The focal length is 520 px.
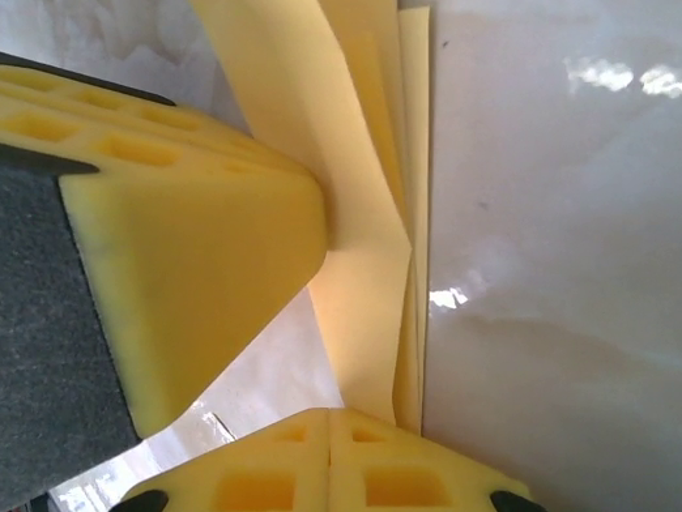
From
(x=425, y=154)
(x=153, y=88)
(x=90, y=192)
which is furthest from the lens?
(x=153, y=88)

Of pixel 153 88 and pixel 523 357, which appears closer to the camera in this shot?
pixel 523 357

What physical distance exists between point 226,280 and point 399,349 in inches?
1.22

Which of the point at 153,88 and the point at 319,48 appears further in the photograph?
the point at 153,88

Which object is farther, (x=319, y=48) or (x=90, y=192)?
(x=319, y=48)

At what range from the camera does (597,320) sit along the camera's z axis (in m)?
0.059

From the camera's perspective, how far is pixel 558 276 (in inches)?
2.42

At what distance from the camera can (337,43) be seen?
0.067 metres

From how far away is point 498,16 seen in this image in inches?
2.33

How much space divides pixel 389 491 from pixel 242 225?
0.042 meters

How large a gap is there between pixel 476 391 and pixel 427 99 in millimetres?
41

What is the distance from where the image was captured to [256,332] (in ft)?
0.231

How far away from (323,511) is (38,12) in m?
0.169

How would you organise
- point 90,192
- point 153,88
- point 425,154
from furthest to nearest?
point 153,88
point 425,154
point 90,192

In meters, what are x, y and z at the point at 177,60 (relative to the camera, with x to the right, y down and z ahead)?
(-0.035, -0.042, 0.107)

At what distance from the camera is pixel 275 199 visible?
0.227 feet

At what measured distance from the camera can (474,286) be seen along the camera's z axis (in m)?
0.070

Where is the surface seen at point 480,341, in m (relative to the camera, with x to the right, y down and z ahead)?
(0.019, 0.012, 0.071)

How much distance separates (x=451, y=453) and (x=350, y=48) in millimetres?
58

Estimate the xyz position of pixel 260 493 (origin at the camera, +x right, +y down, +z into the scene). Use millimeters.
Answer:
(-11, 33, 72)

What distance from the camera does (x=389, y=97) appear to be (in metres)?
0.068

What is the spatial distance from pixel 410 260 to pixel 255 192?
25 mm

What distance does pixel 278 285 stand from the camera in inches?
2.87
